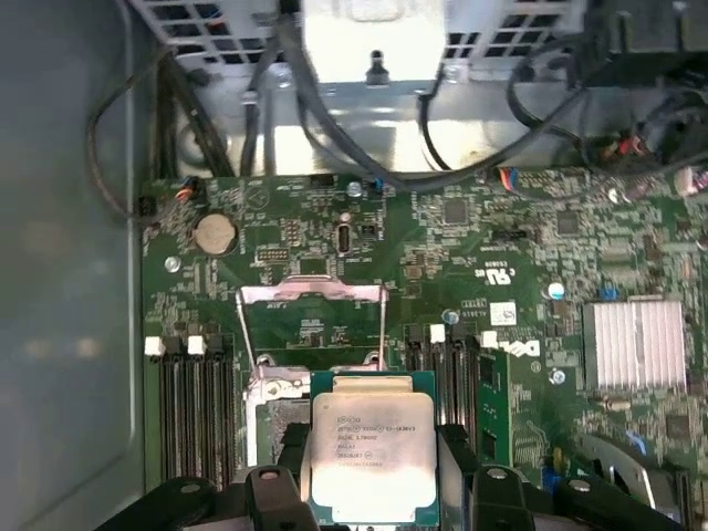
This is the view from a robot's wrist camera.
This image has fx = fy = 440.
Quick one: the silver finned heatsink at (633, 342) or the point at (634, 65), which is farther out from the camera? silver finned heatsink at (633, 342)
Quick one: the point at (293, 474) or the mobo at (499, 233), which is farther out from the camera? mobo at (499, 233)
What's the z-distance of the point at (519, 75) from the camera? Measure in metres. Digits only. 0.24
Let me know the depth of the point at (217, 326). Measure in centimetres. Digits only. 22
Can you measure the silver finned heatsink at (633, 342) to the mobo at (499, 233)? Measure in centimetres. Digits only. 8
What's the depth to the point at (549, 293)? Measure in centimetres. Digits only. 22
